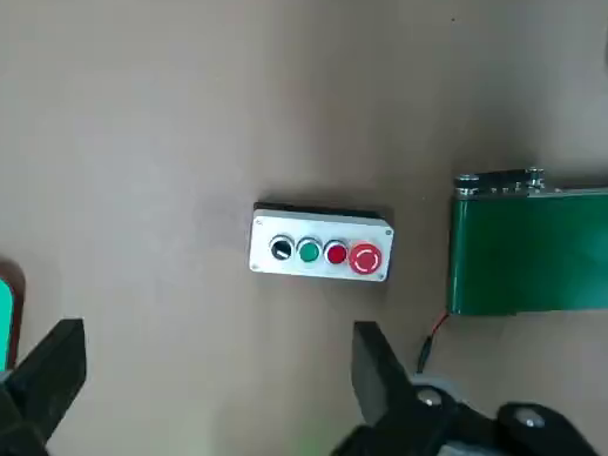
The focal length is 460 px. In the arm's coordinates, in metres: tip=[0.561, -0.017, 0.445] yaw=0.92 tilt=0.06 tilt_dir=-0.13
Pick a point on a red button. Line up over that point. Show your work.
Red button: pixel (365, 259)
Where the gripper would land: (235, 158)
Error right in the image ~ 0.152 m
Error up in the image ~ -0.110 m
Image right, in the arm's axes = (cos(yaw), sin(yaw)) = (cos(0.92), sin(0.92)) = (0.606, 0.796)
Image up, in the arm's axes = (-sin(yaw), cos(yaw)) = (-0.796, 0.606)
Move = error right * image right + error up * image up = 0.152 * (0.606, 0.796) + (-0.110) * (-0.796, 0.606) = (0.180, 0.054) m
Target = tip + move = (0.561, -0.017) + (0.180, 0.054) = (0.741, 0.037) m
Length of the move = sqrt(0.180**2 + 0.054**2) = 0.188 m
Lined up to begin with (within 0.02 m)? 0.188 >= 0.02, so no
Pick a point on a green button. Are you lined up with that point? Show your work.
Green button: pixel (308, 250)
Where the gripper would land: (235, 158)
Error right in the image ~ 0.085 m
Error up in the image ~ -0.102 m
Image right, in the arm's axes = (cos(yaw), sin(yaw)) = (cos(0.92), sin(0.92)) = (0.606, 0.796)
Image up, in the arm's axes = (-sin(yaw), cos(yaw)) = (-0.796, 0.606)
Move = error right * image right + error up * image up = 0.085 * (0.606, 0.796) + (-0.102) * (-0.796, 0.606) = (0.133, 0.006) m
Target = tip + move = (0.561, -0.017) + (0.133, 0.006) = (0.694, -0.011) m
Length of the move = sqrt(0.133**2 + 0.006**2) = 0.133 m
Lined up (within 0.02 m)? 0.133 >= 0.02, so no
